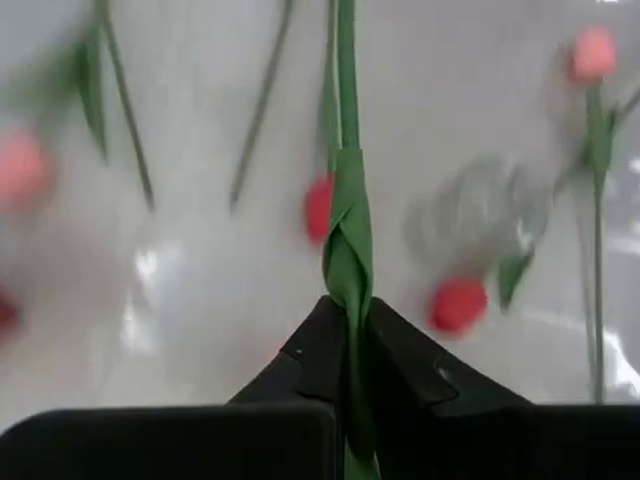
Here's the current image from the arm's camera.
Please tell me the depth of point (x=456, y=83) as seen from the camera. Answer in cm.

Roughly 36.7 cm.

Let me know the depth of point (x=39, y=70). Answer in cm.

It's about 29.4 cm away.

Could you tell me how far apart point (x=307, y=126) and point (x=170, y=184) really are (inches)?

Close to 4.4 in.

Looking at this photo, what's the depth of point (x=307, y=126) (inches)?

Estimated at 13.0 in.

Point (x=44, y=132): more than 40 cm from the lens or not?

No.

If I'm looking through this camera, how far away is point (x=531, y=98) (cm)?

38.2 cm or so.

